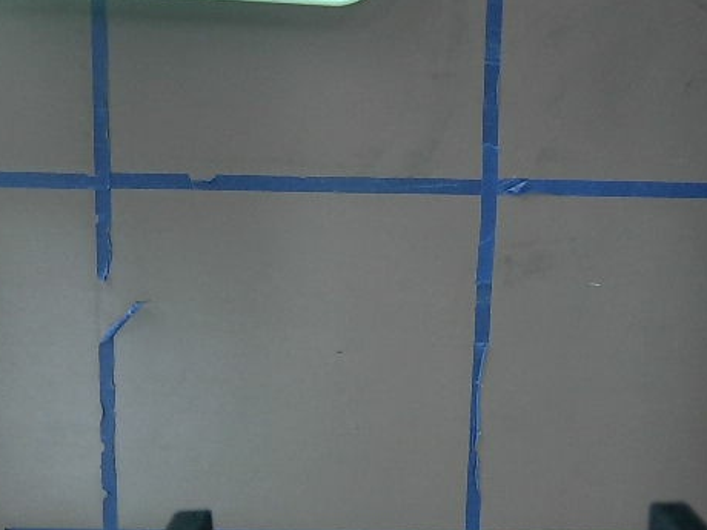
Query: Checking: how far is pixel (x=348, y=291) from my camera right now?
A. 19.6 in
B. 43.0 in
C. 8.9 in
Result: A. 19.6 in
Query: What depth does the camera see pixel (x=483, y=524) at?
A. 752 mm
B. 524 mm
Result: B. 524 mm
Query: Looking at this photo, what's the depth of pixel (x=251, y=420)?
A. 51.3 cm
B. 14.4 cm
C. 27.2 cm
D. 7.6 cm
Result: A. 51.3 cm
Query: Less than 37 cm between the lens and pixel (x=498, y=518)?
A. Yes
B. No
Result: B. No
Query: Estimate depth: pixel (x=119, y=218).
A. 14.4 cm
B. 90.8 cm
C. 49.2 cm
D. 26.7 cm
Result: C. 49.2 cm
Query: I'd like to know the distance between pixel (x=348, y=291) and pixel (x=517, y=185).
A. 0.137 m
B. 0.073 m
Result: A. 0.137 m
